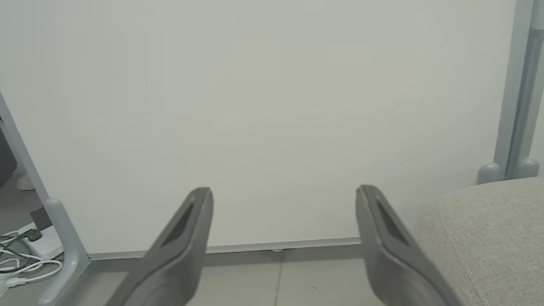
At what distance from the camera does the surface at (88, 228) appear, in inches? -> About 33.2 inches from the camera.
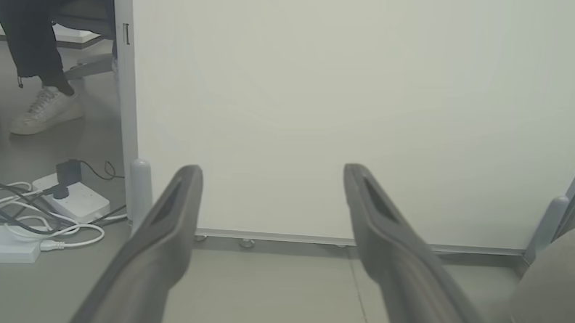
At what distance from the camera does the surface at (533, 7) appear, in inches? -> About 24.3 inches from the camera.
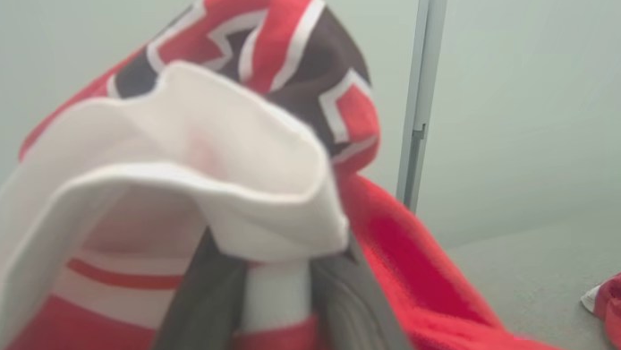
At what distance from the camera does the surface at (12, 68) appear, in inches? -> About 21.0 inches from the camera.
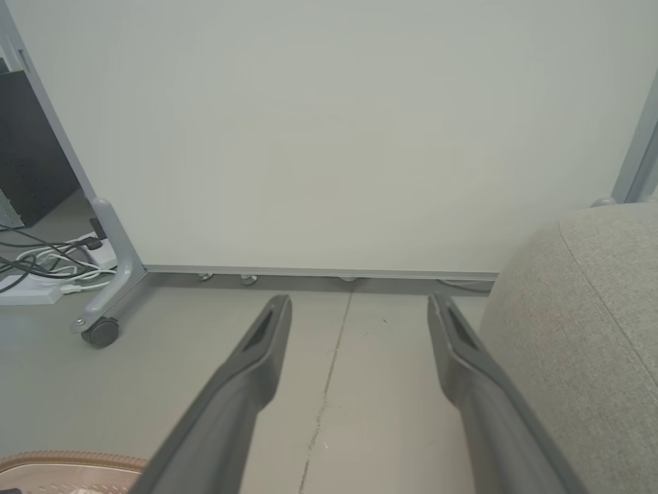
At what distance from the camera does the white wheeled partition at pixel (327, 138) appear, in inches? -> About 22.6 inches from the camera.
